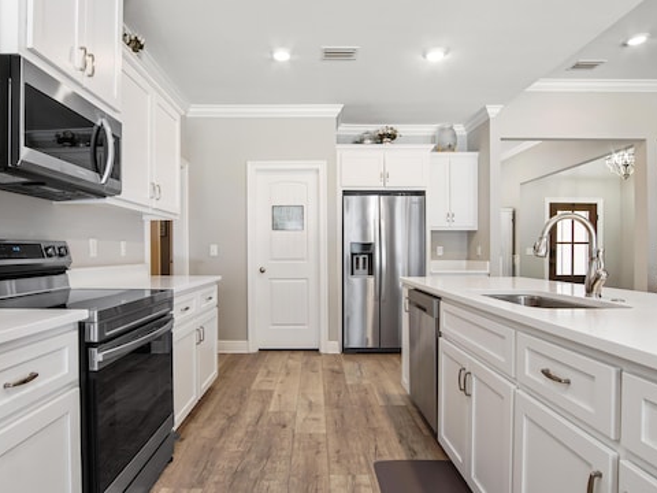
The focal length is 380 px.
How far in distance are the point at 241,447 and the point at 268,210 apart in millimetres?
2497

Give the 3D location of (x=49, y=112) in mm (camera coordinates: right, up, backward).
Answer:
(-997, 477, -1326)

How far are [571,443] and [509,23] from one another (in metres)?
2.65

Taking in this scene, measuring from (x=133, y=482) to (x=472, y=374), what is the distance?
144cm

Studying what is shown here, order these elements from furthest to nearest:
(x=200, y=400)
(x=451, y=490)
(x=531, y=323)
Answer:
(x=200, y=400)
(x=451, y=490)
(x=531, y=323)

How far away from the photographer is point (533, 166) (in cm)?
660

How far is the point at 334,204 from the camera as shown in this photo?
4081 mm

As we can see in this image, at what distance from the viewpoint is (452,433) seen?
6.18ft

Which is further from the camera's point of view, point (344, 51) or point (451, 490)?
point (344, 51)

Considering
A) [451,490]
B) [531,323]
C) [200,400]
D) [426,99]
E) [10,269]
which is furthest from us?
[426,99]

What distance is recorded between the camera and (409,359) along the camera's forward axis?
105 inches

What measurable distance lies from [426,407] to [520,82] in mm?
3000

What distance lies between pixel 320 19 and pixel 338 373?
9.09ft

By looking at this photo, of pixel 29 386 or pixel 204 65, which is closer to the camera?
pixel 29 386

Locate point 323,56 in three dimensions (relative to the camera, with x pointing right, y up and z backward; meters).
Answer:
(-0.04, 1.49, -3.01)

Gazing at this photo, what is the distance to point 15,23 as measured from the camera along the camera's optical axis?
1.19m

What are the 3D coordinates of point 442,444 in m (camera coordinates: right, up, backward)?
(0.59, -1.02, -2.01)

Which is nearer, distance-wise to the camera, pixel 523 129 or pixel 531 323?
pixel 531 323

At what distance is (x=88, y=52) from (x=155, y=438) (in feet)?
5.64

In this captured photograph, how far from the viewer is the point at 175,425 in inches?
81.0

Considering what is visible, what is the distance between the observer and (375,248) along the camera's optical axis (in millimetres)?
4069

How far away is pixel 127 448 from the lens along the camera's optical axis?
57.2 inches

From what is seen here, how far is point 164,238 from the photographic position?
172 inches
